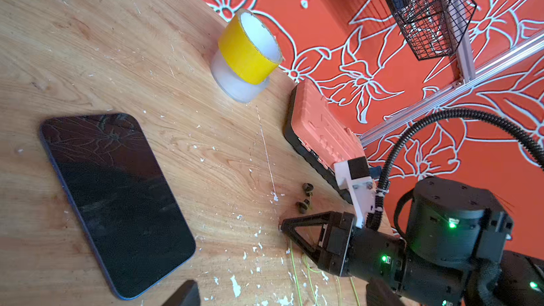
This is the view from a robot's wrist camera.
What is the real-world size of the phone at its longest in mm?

149

